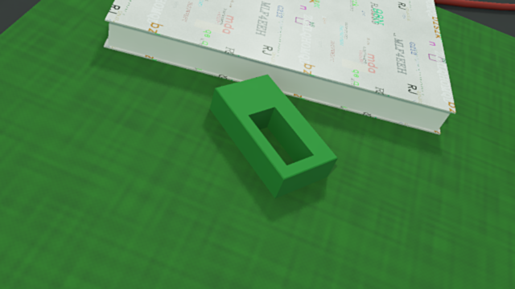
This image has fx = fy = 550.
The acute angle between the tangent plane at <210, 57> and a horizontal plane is 90°.
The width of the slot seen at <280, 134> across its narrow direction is 0.7 inches.
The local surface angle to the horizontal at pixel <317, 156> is 1°.
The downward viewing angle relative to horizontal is 47°.
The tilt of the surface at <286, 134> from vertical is 0°.
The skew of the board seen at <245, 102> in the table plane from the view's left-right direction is 57°.
